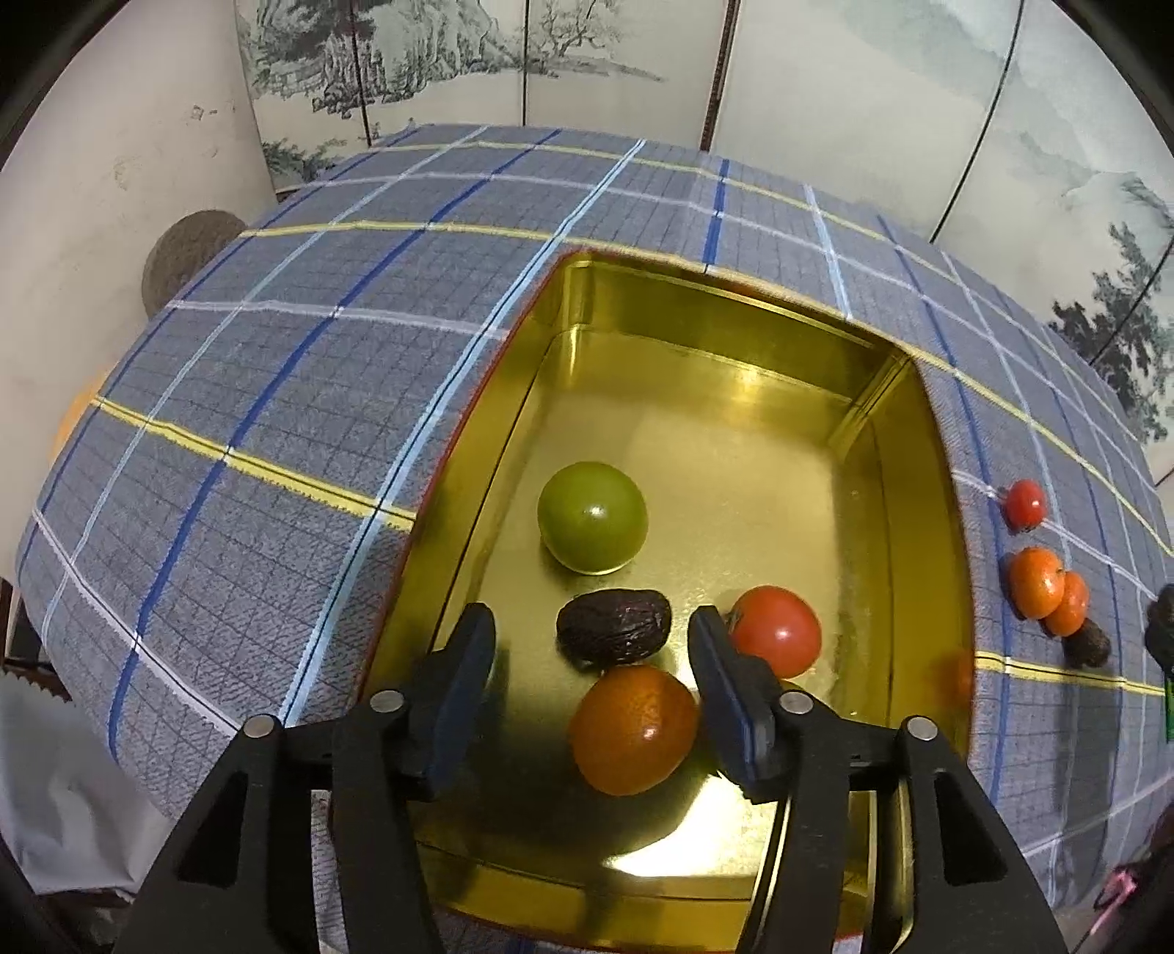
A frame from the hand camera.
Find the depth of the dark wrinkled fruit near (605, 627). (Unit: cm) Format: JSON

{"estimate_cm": 12.0}

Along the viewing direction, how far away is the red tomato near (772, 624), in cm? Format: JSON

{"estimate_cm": 12.6}

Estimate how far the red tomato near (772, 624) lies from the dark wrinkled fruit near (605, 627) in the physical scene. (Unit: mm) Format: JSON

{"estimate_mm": 52}

